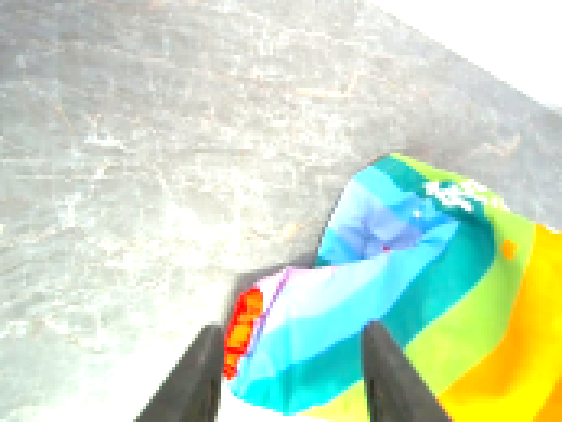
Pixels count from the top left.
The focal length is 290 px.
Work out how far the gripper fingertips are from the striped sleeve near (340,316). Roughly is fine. 0.18 m
